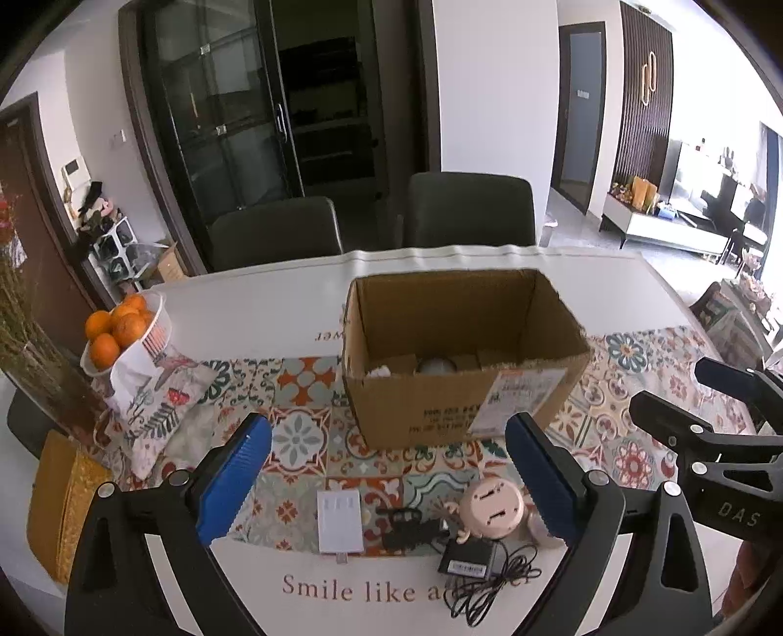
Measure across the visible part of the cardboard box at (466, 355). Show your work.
True span ≈ 19.7 cm
Opposite edges: (459, 270), (473, 436)
Apparent span = √((473 - 459)² + (436 - 270)²) = 167 px
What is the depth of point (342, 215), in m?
2.504
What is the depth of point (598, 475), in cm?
6.4
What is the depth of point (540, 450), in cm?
8.2
